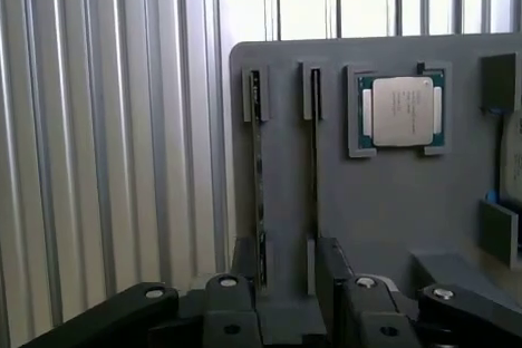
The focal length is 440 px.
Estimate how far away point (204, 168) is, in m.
0.30
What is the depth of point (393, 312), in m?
0.09
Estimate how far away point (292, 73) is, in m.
0.28
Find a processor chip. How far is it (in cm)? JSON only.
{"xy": [404, 118], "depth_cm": 27.1}
